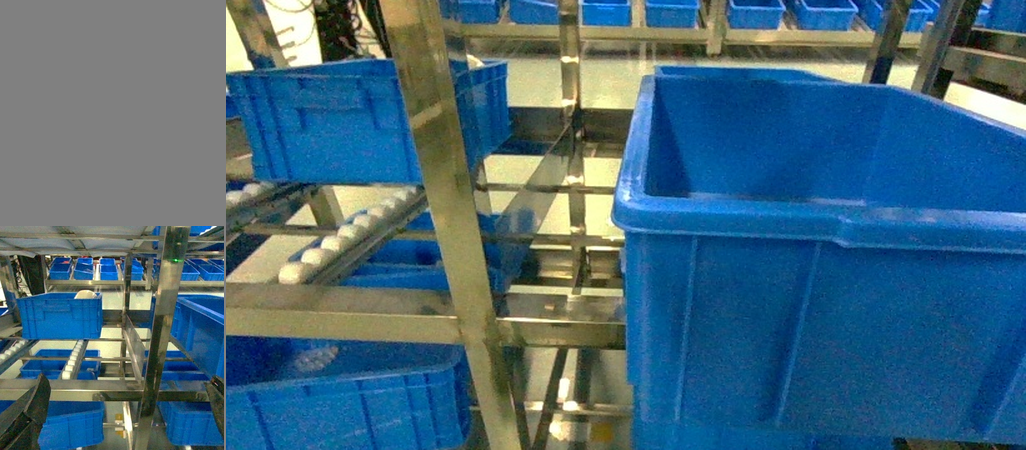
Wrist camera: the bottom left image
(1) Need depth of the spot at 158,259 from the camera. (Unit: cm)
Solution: 35.3
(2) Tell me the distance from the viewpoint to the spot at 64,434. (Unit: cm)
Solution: 69.6
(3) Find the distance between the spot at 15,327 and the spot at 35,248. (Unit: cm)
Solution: 48.1
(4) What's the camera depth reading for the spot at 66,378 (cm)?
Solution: 52.3
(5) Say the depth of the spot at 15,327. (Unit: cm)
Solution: 104.3
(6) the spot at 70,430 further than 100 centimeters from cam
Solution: No
